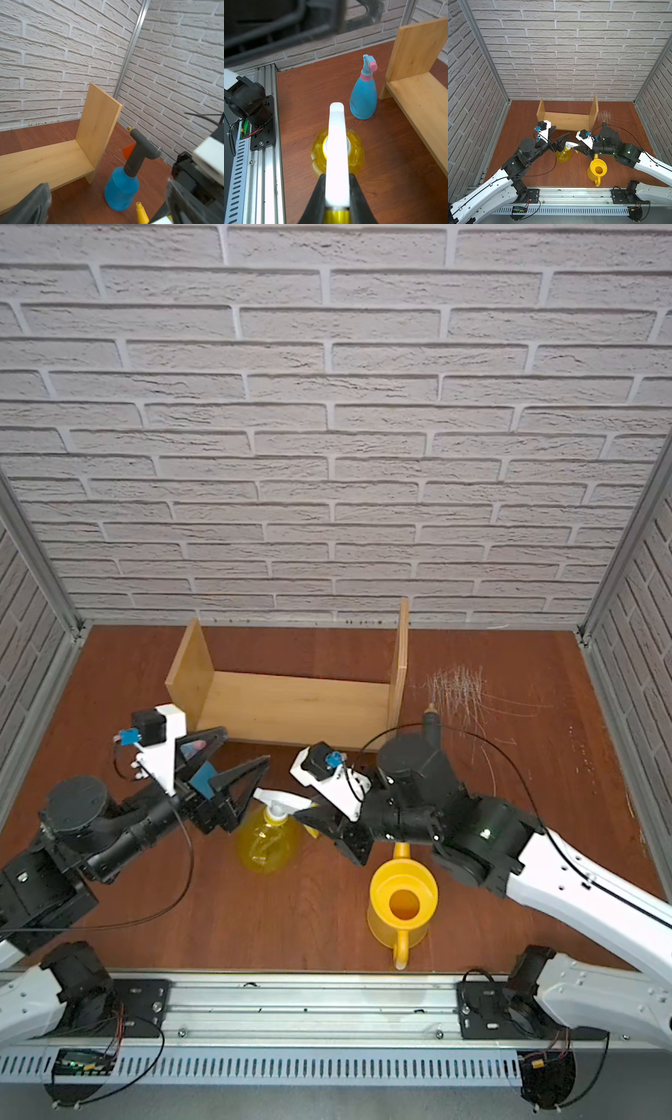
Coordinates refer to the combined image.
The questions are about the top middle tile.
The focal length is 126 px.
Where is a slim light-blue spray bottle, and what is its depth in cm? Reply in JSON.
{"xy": [363, 97], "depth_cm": 34.4}
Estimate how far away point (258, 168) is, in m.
0.346
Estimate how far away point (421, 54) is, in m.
0.343
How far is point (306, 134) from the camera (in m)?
0.394
